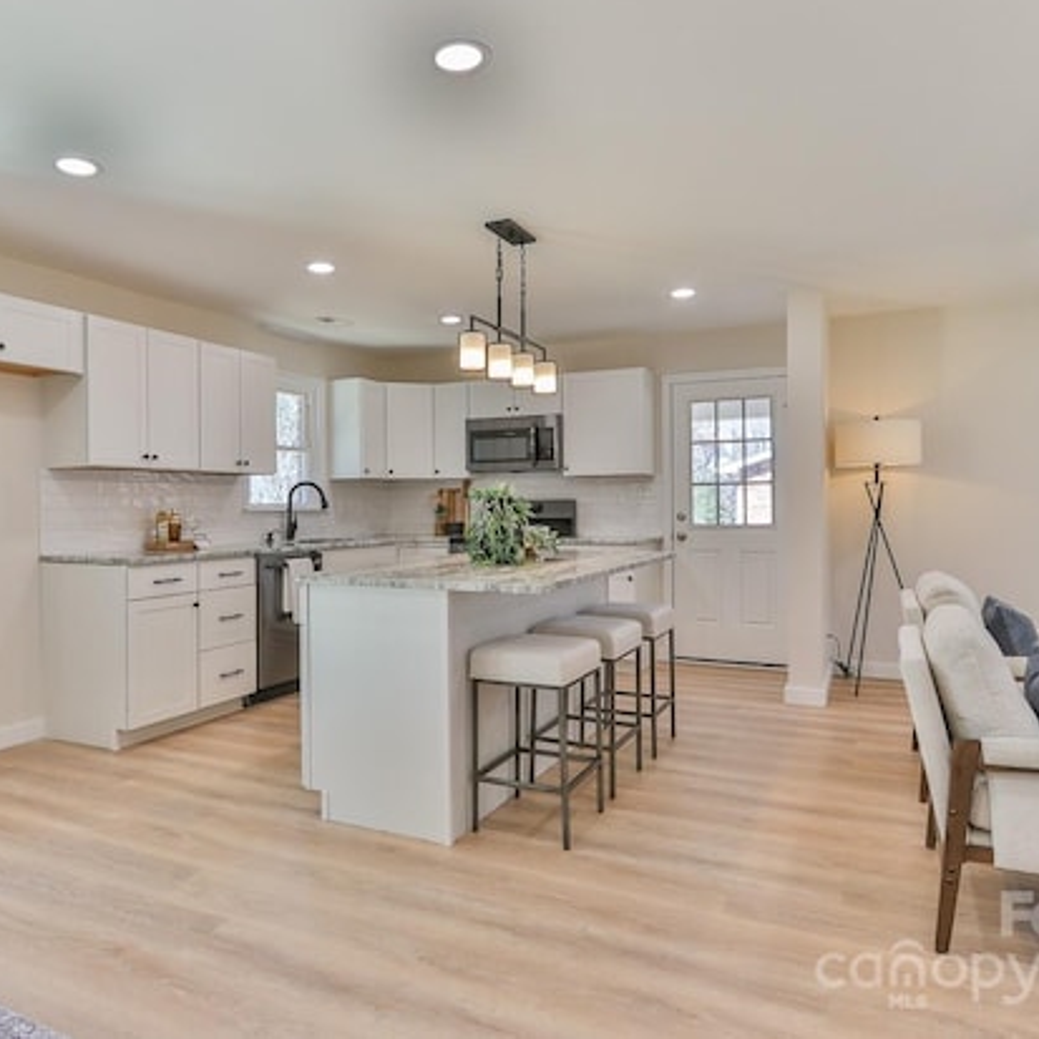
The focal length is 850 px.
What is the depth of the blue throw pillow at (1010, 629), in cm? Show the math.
Opposite edges: (988, 595), (1028, 655)
Real size ≈ 27.3 cm
Size in the image = √((1028 − 988)² + (655 − 595)²) = 72 px
Distance = focal length × real size ÷ size in the image = 850 × 27.3 ÷ 72 = 322.3 cm
